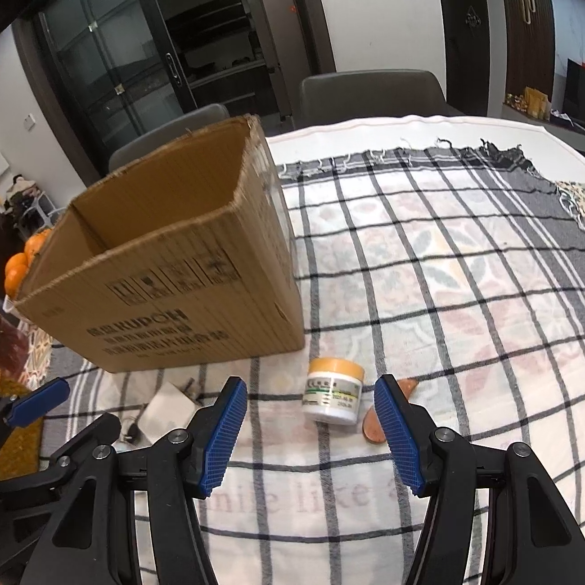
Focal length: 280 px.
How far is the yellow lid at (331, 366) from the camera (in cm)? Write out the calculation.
Actual span ≈ 3.7 cm
Edge pixels: (309, 363), (364, 372)
Span in pixels = √((364 − 309)² + (372 − 363)²) = 56 px
Depth = focal length × actual span ÷ span in pixels = 280 × 3.7 ÷ 56 = 18.5 cm
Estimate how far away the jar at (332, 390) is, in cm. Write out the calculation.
Actual span ≈ 3.6 cm
Edge pixels: (305, 386), (360, 394)
Span in pixels = √((360 − 305)² + (394 − 386)²) = 56 px
Depth = focal length × actual span ÷ span in pixels = 280 × 3.6 ÷ 56 = 18.0 cm
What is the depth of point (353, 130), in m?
0.471
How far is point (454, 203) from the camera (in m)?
0.297
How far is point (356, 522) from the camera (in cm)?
14.8
